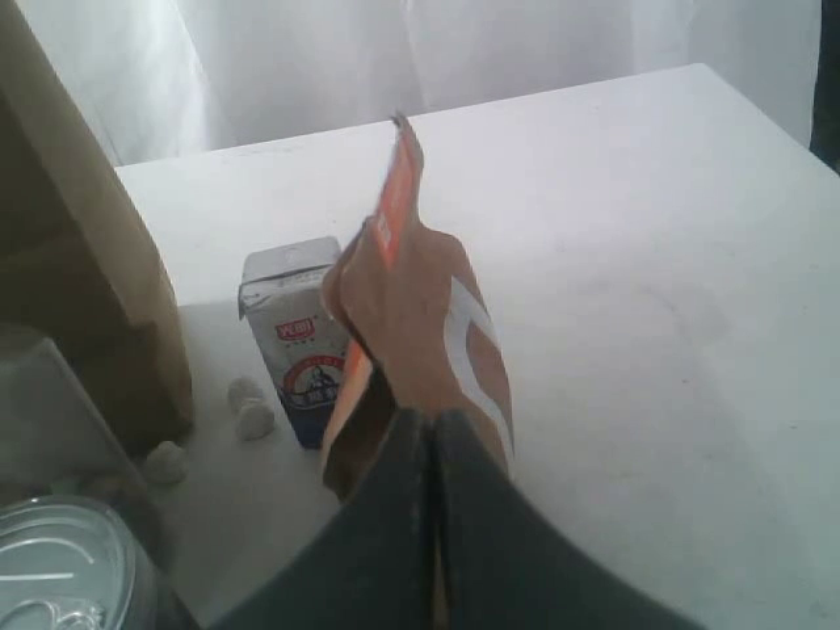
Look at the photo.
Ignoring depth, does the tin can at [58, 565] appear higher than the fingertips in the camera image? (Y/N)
N
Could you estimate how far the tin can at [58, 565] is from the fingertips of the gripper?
12.0cm
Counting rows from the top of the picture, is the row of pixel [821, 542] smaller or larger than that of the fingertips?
larger
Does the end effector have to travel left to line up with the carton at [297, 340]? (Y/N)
Y
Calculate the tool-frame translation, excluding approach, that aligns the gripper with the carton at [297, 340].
5.7cm left / 5.6cm down
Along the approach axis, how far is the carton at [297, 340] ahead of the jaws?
17.6cm
